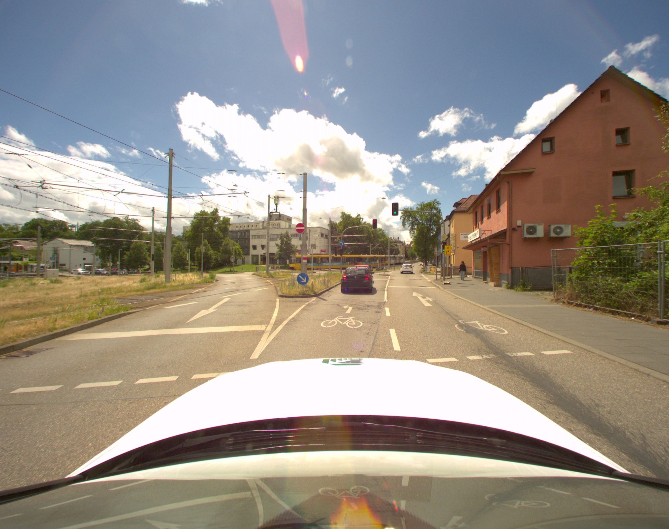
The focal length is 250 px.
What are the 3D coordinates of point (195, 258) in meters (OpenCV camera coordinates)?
(-38.95, -1.12, 67.93)

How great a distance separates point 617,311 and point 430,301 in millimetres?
5241

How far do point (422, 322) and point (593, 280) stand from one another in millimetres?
6005

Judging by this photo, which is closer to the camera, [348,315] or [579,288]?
[348,315]

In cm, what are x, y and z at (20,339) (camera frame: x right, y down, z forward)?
(-638, 150, 501)

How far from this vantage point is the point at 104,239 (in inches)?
3064

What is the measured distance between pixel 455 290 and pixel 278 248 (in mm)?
62631

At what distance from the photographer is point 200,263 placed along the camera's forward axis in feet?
227

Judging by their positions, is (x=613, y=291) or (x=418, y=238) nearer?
(x=613, y=291)

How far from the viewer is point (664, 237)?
6.30 meters

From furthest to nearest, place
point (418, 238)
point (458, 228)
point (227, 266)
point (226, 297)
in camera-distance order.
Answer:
point (227, 266) > point (418, 238) > point (458, 228) > point (226, 297)

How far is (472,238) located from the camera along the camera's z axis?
1941 centimetres

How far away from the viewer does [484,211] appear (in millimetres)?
19573

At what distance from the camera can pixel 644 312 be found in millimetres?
6286

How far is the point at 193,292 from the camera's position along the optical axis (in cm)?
1437

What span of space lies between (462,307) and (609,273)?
4.32 meters

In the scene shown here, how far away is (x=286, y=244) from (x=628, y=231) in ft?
223

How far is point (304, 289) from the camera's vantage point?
41.6ft

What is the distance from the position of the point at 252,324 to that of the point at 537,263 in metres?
15.1

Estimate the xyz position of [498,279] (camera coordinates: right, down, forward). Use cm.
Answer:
(982, 98, 1544)

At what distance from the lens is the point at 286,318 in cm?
718

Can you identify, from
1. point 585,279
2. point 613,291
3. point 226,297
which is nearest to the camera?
point 613,291
